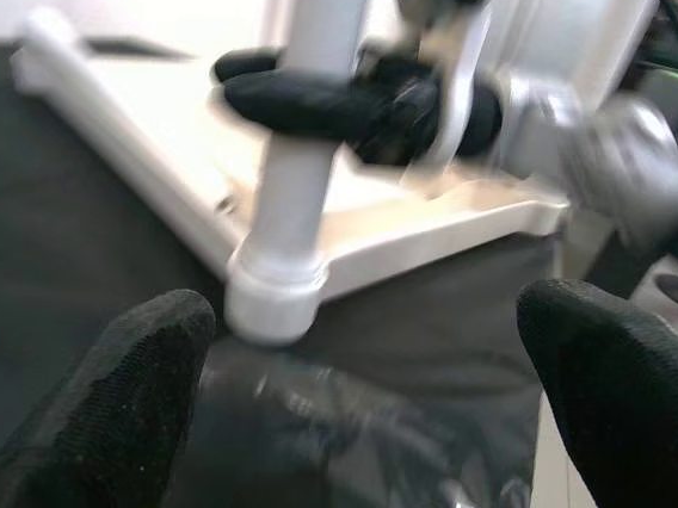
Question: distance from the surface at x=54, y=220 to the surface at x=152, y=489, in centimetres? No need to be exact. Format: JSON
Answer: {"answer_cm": 33}

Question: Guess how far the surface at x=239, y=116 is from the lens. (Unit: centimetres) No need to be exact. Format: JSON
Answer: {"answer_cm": 21}

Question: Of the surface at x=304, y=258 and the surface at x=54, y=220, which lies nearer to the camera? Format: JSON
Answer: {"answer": "surface at x=304, y=258"}

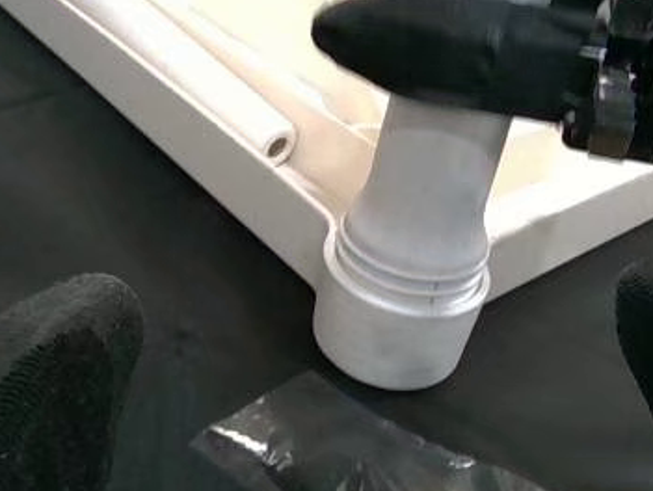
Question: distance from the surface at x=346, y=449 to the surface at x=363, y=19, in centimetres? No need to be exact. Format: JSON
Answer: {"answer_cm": 13}

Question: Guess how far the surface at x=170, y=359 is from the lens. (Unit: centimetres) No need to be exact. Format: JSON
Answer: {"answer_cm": 26}

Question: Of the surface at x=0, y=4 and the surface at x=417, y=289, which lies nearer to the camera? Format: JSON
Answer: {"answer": "surface at x=417, y=289"}

